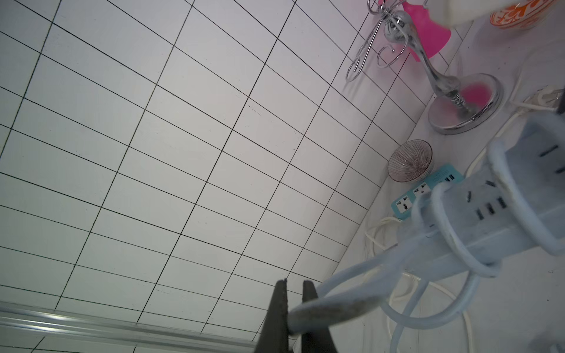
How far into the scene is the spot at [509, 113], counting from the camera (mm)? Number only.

396

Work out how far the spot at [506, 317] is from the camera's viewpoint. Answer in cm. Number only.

29.6

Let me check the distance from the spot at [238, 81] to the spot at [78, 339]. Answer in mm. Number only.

607

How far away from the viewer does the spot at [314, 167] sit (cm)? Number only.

53.6

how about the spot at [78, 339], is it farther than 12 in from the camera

yes

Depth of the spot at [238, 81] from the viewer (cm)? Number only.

42.8

